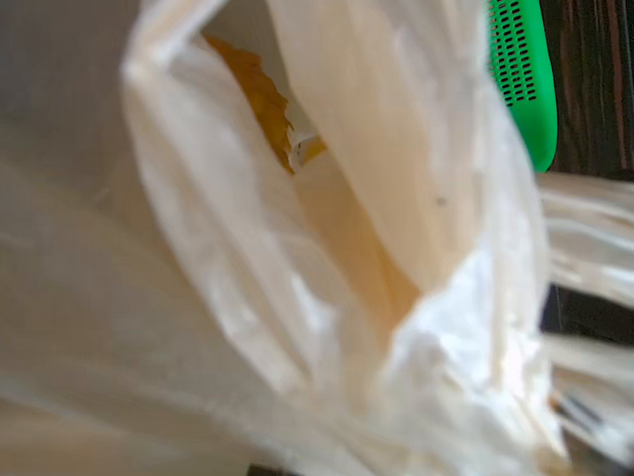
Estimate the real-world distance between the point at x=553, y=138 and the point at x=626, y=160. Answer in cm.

18

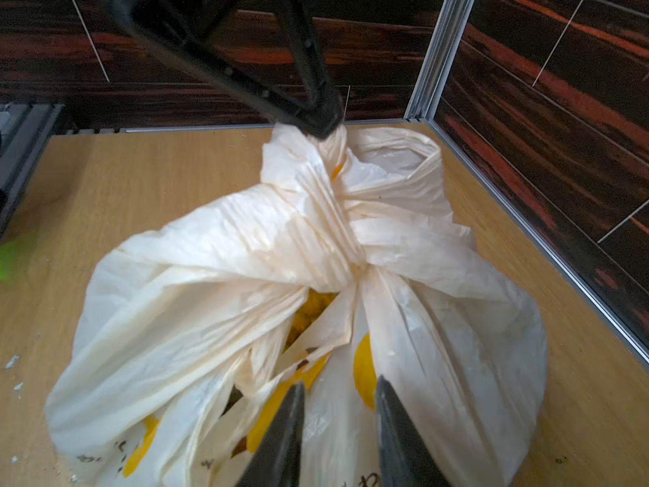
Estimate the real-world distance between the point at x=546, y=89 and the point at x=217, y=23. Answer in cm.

53

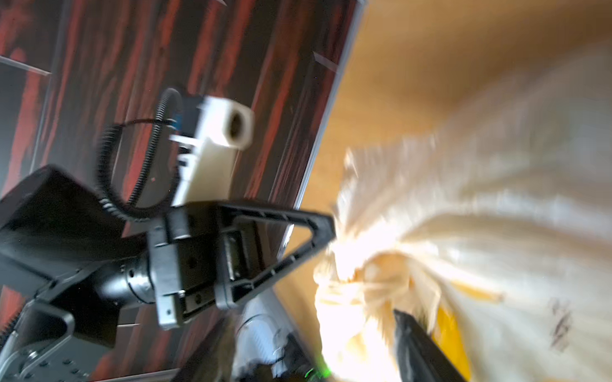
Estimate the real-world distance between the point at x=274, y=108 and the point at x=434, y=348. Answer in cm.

64

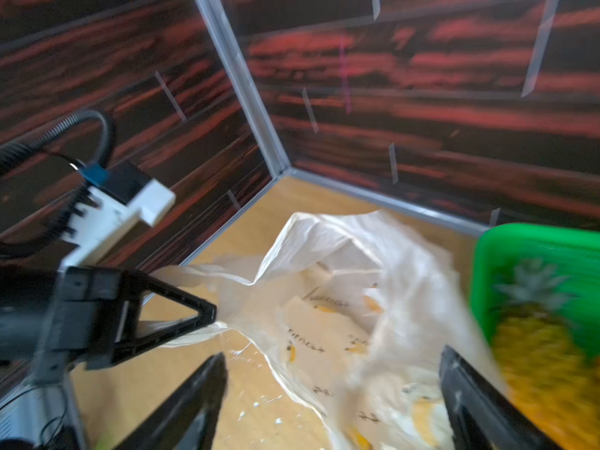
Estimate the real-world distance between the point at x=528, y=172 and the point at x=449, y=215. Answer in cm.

18

